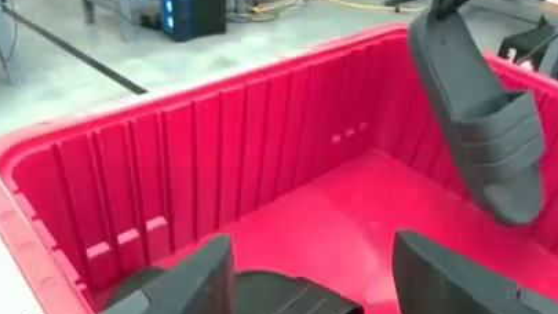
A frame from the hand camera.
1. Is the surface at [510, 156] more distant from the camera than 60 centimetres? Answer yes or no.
No.
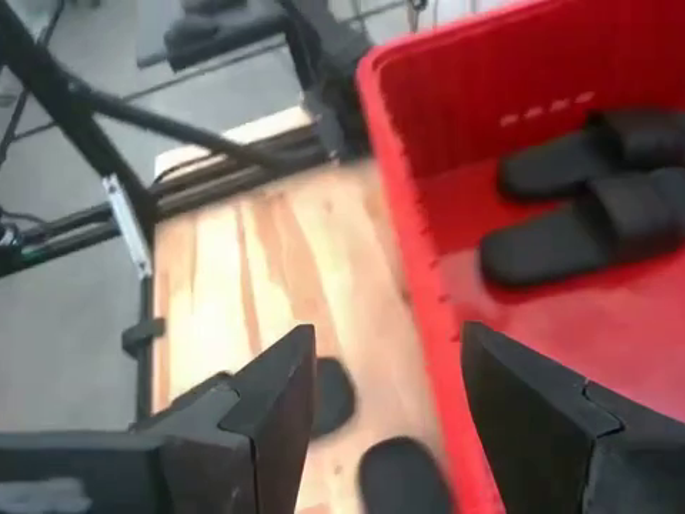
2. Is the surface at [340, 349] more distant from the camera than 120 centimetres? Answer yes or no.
No.
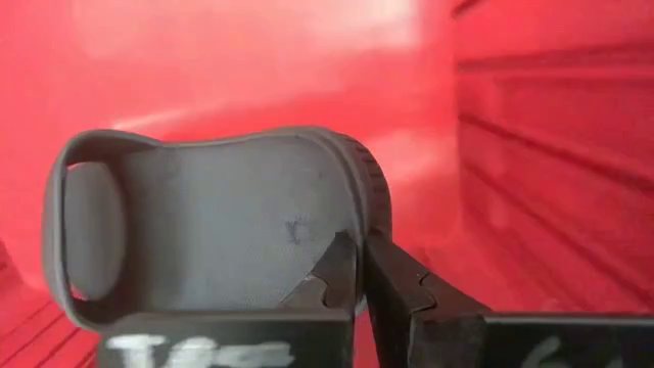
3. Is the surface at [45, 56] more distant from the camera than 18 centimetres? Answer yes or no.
Yes.
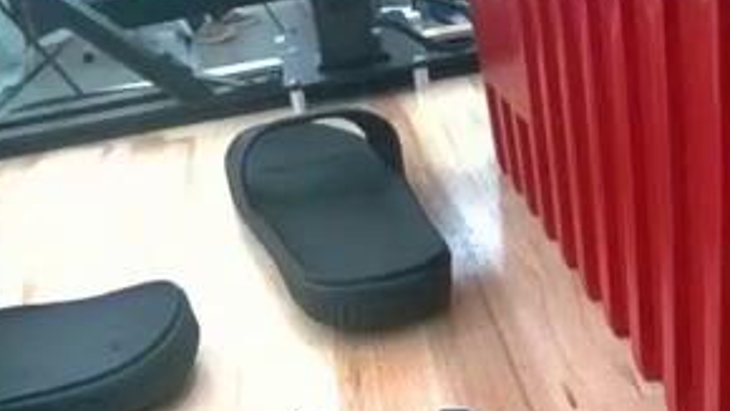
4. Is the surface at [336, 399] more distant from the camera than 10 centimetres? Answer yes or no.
Yes.
